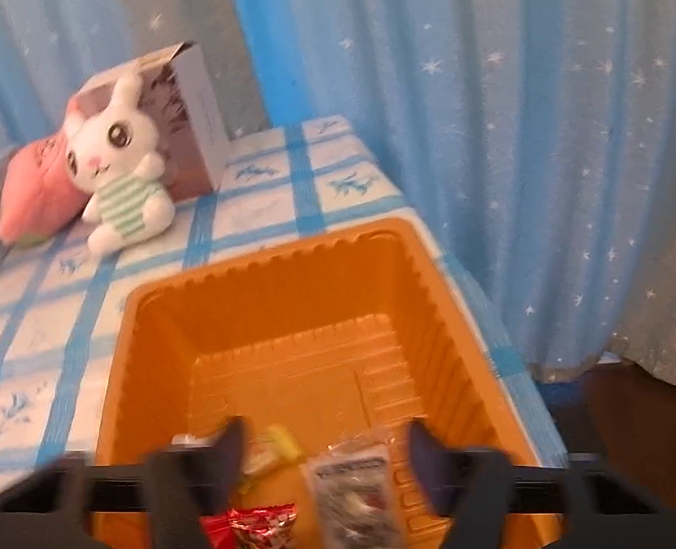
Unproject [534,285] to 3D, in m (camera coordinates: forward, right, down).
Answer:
(0.910, 0.404, 0.017)

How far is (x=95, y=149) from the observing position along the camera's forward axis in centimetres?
45.0

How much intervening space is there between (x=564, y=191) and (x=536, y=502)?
821 mm

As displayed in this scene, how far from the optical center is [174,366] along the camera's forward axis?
32.7 centimetres

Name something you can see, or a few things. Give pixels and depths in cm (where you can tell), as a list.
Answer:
- yellow-green candy [274,446]: 27.7 cm
- red snack wrapper [261,528]: 21.6 cm
- orange plastic tray [459,321]: 25.3 cm
- clear seed-mix packet [359,500]

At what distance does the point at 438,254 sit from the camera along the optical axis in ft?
1.274

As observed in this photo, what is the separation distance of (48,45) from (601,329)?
132.1 cm

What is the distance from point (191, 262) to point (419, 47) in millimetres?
466

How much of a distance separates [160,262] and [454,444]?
35.8 centimetres

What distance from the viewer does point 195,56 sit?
0.561 m

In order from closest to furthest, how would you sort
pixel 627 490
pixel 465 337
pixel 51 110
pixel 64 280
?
1. pixel 627 490
2. pixel 465 337
3. pixel 64 280
4. pixel 51 110

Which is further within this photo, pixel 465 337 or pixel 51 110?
pixel 51 110

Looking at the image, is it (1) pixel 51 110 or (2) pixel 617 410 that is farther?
(2) pixel 617 410

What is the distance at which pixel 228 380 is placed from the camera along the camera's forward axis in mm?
332

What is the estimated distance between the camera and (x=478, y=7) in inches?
22.36

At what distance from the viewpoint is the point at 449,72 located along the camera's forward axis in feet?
2.162

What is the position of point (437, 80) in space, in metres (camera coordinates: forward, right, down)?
(0.672, 0.153, -0.301)

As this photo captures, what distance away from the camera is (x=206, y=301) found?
33.8 cm
